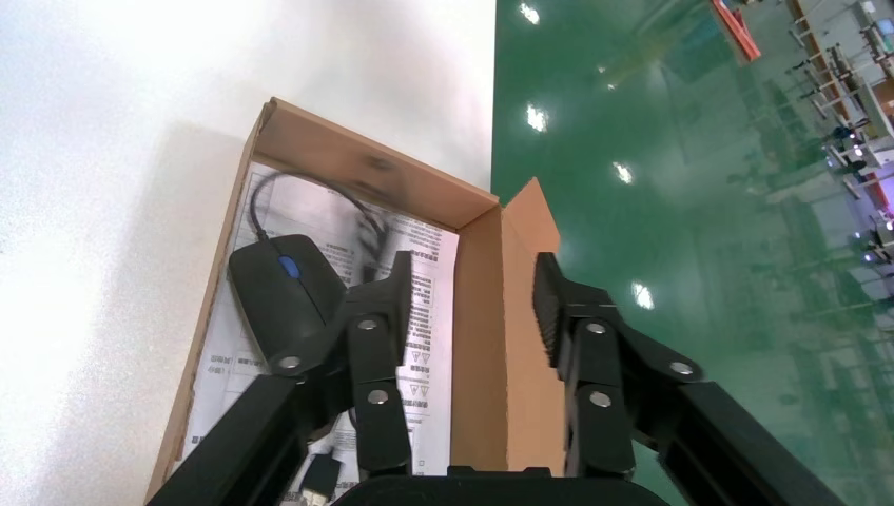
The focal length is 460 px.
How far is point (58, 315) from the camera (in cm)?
21.9
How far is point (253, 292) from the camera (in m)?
0.248
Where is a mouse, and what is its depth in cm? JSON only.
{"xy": [286, 305], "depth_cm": 24.8}
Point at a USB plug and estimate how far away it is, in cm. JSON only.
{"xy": [316, 480], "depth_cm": 24.9}
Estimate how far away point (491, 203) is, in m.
0.333
